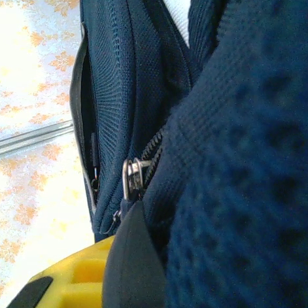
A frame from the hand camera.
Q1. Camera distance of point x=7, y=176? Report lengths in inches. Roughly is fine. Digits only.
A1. 26

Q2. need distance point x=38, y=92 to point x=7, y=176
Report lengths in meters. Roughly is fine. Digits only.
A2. 0.27

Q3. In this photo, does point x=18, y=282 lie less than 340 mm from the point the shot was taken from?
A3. no

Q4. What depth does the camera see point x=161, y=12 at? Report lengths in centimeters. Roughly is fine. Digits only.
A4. 14

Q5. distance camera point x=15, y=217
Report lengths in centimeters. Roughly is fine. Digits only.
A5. 65

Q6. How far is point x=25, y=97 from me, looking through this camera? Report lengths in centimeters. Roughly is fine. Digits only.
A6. 55

